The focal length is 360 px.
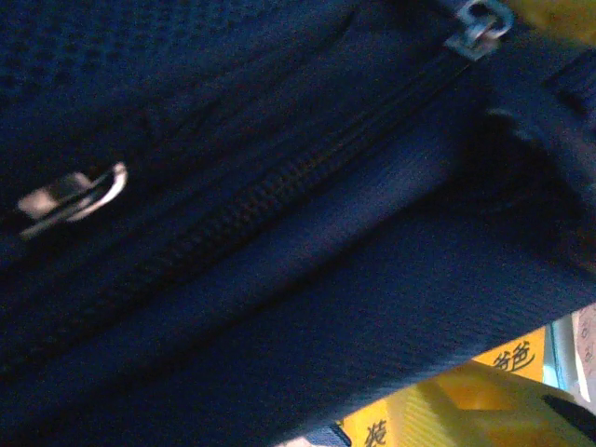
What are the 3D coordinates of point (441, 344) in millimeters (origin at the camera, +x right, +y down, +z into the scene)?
(24, 20, 61)

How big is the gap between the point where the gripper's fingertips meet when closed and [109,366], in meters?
0.048

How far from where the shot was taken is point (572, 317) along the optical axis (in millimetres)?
247

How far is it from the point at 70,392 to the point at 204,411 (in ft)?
0.082

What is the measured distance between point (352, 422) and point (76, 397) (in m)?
0.154

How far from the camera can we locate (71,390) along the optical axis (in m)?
0.063

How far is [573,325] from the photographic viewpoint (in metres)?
0.249

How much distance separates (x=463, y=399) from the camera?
0.071 m

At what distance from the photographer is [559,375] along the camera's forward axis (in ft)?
0.818

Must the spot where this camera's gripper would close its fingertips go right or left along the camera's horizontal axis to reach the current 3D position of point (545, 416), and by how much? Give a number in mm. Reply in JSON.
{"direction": "right", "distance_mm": 38}

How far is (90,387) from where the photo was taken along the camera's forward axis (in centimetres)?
6.4

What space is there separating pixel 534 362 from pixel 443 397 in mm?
214

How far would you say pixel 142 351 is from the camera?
60 millimetres

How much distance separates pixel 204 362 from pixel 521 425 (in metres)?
0.052

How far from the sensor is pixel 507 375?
0.228 feet

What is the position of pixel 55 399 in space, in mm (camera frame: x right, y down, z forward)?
(-41, 30, 61)

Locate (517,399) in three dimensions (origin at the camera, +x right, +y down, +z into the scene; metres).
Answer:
(0.038, 0.031, 0.062)

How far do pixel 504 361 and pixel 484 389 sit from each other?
0.180 metres

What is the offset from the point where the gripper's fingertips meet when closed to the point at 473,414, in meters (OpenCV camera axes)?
(0.027, -0.003, -0.035)

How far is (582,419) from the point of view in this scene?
0.056 m
